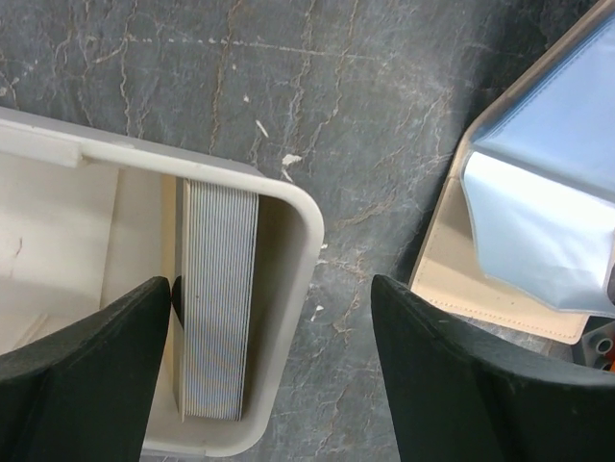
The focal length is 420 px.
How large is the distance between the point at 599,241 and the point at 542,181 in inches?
1.81

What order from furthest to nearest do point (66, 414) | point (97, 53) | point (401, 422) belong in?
point (97, 53), point (401, 422), point (66, 414)

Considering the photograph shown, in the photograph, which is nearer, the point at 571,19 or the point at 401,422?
the point at 401,422

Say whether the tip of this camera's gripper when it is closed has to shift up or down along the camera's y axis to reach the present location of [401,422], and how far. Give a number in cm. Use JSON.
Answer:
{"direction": "down", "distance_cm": 3.3}

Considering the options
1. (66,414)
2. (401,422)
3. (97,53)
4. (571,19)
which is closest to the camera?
(66,414)

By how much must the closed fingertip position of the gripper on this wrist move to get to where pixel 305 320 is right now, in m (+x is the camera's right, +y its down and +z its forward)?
(0.012, 0.024, 0.051)

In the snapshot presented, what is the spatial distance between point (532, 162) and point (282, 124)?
0.353 ft

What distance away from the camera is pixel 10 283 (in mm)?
164

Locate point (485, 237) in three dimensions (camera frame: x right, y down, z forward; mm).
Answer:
(74, 3, 180)

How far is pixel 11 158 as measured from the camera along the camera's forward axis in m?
0.15

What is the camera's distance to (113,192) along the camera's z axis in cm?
16.2

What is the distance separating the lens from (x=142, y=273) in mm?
175

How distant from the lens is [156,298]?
0.410 feet

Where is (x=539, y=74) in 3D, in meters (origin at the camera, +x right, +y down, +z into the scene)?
(0.083, -0.056, 0.156)

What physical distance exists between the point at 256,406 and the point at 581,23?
16.8 centimetres

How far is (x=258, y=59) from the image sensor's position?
0.16 meters

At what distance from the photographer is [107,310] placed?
0.11m

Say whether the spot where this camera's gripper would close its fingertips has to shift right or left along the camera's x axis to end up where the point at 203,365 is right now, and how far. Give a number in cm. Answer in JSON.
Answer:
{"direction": "left", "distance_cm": 1.9}

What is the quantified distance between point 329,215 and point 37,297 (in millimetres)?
131

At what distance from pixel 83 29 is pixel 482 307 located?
212mm

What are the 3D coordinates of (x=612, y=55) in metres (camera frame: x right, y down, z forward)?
(0.100, -0.058, 0.144)

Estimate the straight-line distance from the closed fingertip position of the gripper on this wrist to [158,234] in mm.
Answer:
57

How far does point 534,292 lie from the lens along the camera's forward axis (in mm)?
184

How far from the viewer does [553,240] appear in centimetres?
19.8

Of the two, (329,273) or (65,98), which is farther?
(329,273)

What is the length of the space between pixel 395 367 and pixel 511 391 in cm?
5.9

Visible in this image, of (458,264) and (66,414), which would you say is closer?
(66,414)
